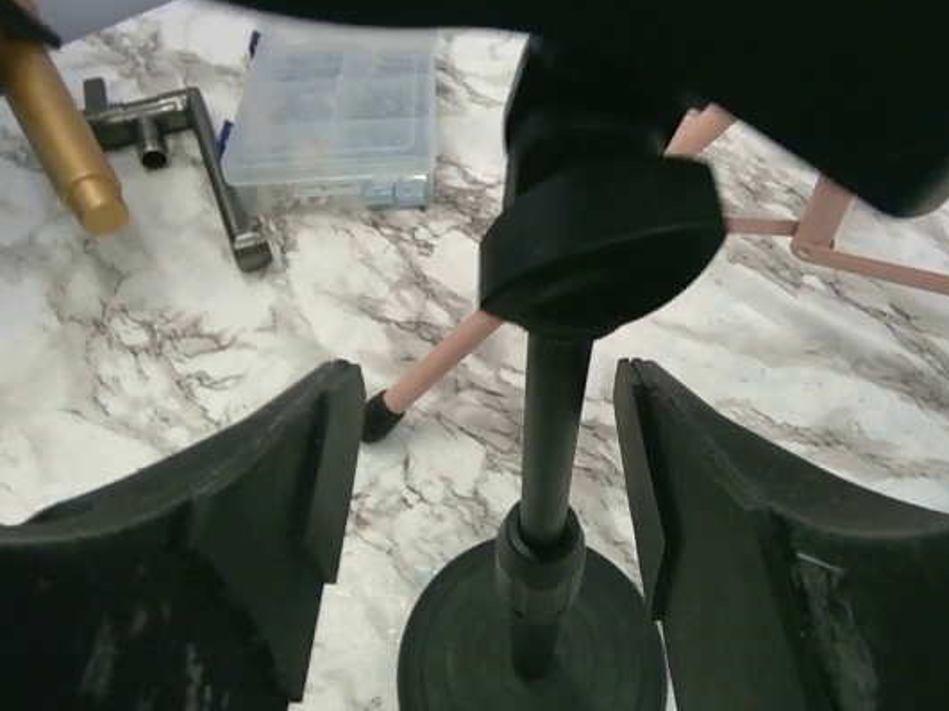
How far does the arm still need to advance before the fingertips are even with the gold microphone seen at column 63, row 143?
About 23.4 cm, forward only.
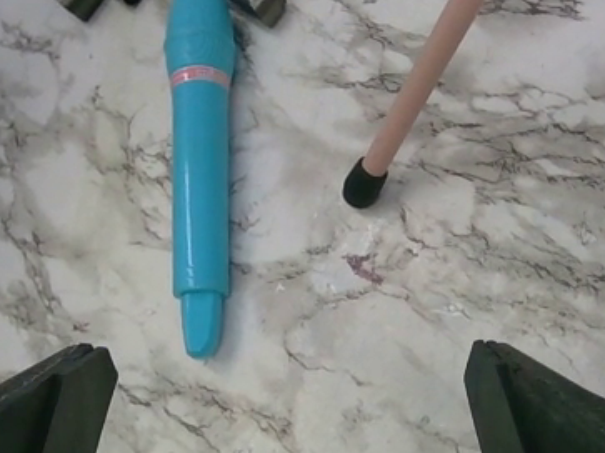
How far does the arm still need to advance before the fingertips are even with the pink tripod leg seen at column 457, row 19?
About 16.9 cm, forward only.
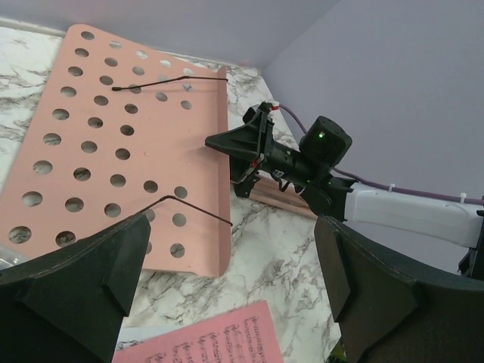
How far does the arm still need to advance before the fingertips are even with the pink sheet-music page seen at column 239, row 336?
About 3.5 cm, forward only.
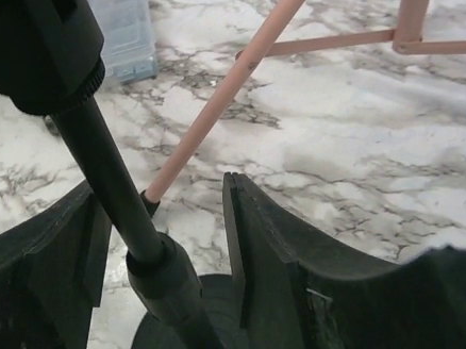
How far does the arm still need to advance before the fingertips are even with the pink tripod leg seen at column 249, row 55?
About 12.9 cm, forward only.
